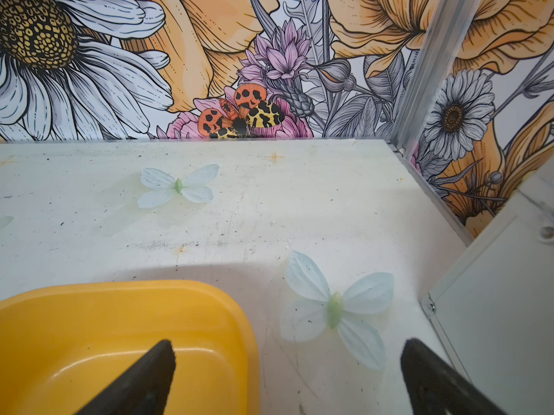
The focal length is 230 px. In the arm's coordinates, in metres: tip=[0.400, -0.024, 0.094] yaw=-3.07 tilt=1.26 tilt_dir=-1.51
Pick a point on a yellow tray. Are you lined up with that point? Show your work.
Yellow tray: pixel (49, 344)
Going straight down, the gripper lands at: (282, 399)
Gap right in the picture ≈ -0.147 m
Gap up in the picture ≈ 0.023 m
Picture right, in the arm's axes = (cos(yaw), sin(yaw)) = (cos(-3.07), sin(-3.07)) = (-0.997, -0.072)
Picture up, in the arm's axes = (-sin(yaw), cos(yaw)) = (0.072, -0.997)
Move = gap right · picture right + gap up · picture up = -0.147 · (-0.997, -0.072) + 0.023 · (0.072, -0.997) = (0.148, -0.012) m
Target = tip + move = (0.400, -0.024) + (0.148, -0.012) = (0.548, -0.036) m
Length of the move = √(0.148² + (-0.012)²) = 0.148 m
Lined up (within 0.02 m)? 0.148 ≥ 0.02, so no
